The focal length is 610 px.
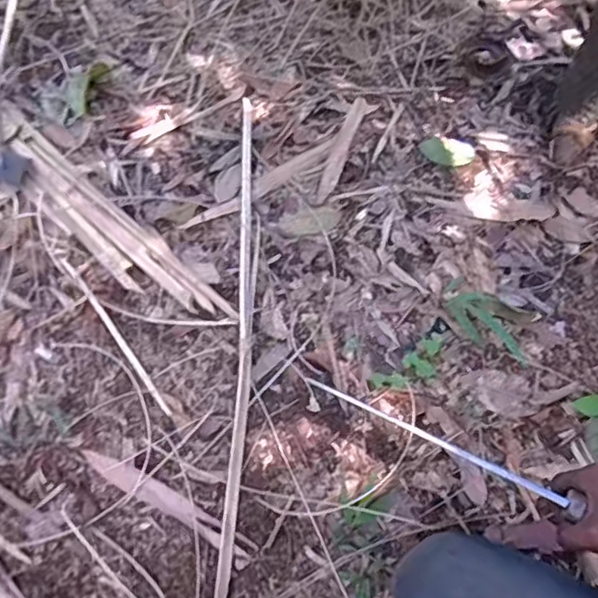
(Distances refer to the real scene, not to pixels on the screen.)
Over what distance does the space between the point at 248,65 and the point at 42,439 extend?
2.208 ft

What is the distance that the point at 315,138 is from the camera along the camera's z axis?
92.0 centimetres

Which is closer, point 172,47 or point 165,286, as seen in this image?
point 165,286

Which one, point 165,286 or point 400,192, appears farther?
point 400,192

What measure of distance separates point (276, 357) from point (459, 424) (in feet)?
0.750

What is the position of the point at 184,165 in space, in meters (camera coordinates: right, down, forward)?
(-0.170, -0.197, 0.896)

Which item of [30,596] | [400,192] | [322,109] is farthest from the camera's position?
[322,109]

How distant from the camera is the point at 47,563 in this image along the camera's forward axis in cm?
63.0

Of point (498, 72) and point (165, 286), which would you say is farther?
point (498, 72)

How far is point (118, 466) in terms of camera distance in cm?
66.1

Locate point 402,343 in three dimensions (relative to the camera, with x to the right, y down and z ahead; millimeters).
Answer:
(129, 55, 755)

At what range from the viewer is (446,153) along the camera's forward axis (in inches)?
34.93

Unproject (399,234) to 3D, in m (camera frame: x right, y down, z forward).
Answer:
(0.138, -0.089, 0.829)

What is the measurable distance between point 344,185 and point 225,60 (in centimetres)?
34.6

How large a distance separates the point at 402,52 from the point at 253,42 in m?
0.259

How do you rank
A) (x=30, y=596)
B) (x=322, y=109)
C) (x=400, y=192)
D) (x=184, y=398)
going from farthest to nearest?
(x=322, y=109) > (x=400, y=192) > (x=184, y=398) > (x=30, y=596)

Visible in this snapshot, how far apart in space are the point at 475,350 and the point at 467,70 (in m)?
0.522

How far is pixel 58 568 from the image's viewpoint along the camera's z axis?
2.064 ft

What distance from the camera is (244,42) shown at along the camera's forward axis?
1057 mm

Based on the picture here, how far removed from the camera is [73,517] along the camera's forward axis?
64.5cm

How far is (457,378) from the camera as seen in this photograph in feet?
2.391

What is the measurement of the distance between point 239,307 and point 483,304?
0.308 meters

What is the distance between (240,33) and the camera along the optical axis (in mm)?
1069
